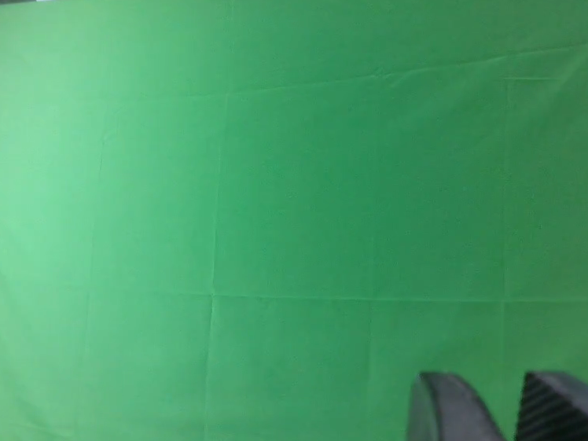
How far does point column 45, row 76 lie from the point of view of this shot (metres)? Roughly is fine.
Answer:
Approximately 0.99 metres.
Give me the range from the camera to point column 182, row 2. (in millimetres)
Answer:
That's 916 millimetres.
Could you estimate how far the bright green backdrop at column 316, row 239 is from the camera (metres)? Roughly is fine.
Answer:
The bright green backdrop at column 316, row 239 sits about 0.80 metres away.
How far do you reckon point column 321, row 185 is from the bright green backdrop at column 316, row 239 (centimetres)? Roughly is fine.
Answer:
roughly 6 centimetres
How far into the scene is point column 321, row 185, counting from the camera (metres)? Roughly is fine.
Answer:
0.81 metres from the camera.
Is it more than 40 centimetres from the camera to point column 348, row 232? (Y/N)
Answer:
Y
